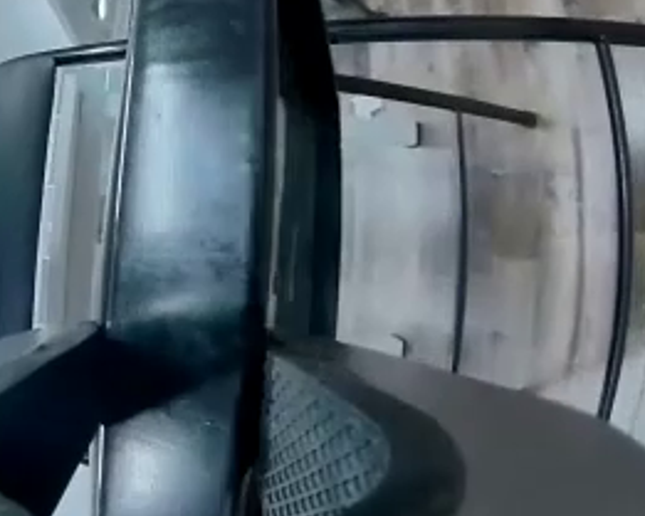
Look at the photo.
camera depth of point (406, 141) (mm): 828
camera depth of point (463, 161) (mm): 744
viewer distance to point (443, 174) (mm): 808
